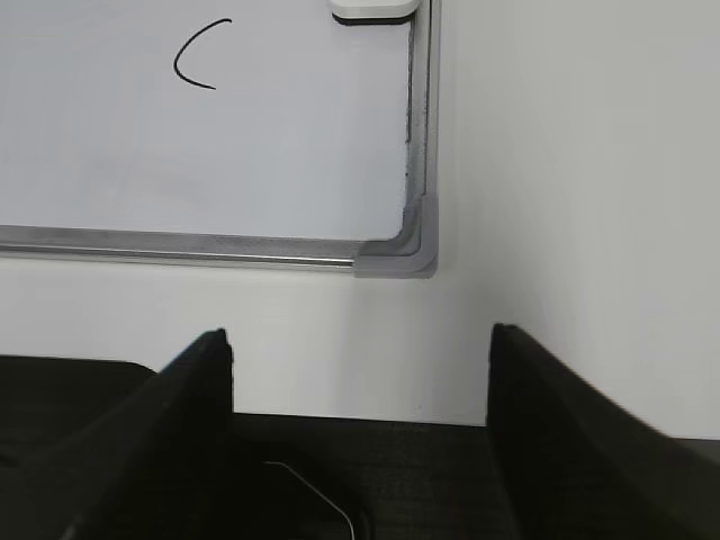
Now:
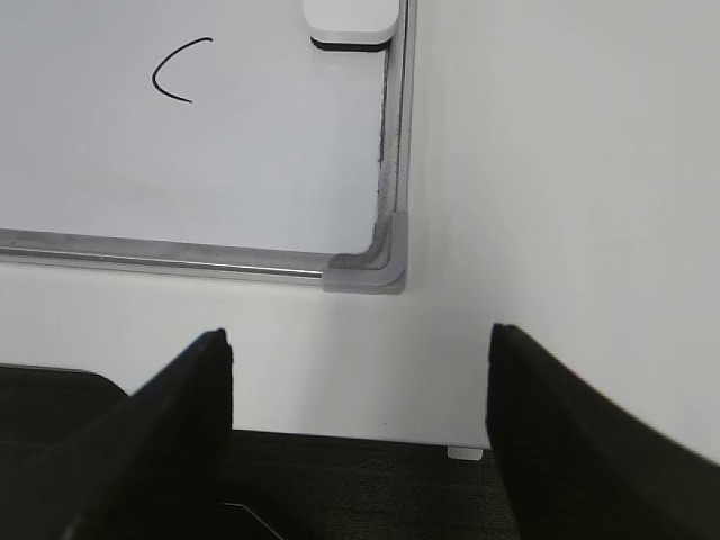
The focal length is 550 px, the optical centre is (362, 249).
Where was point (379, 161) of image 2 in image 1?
[407, 142]
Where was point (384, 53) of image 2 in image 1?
[408, 25]
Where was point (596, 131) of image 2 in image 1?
[635, 98]
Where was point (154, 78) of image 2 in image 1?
[176, 64]
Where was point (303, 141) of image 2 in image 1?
[328, 124]
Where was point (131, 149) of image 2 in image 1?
[157, 140]
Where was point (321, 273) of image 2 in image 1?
[351, 261]
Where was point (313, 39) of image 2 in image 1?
[334, 15]
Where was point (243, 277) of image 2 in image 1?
[274, 266]
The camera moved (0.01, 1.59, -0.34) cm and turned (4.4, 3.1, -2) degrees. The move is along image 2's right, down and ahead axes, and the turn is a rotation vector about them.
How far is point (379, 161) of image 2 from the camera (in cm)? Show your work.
In image 1: (407, 142)
Lens distortion: small
Corrected for the turn = (407, 142) rotated by (-4.4, -3.1, 2) degrees = (380, 187)
Shift in y = 187 − 161 = 26 px
Pixels from centre = 187 − 249 = -62 px
Depth = (focal length × move down − pixels from centre × move ahead) ÷ shift = (550 × 1.59 − (-62) × (-0.34)) ÷ 26 = (874.5 − 21.08) ÷ 26 = 853.42 ÷ 26 = 32.8 cm
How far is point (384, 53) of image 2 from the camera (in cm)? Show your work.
In image 1: (408, 25)
Lens distortion: small
Corrected for the turn = (408, 25) rotated by (-4.4, -3.1, 2) degrees = (384, 75)
Shift in y = 75 − 53 = 22 px
Pixels from centre = 75 − 249 = -174 px
Depth = (focal length × move down − pixels from centre × move ahead) ÷ shift = (550 × 1.59 − (-174) × (-0.34)) ÷ 22 = (874.5 − 59.16) ÷ 22 = 815.34 ÷ 22 = 37.1 cm
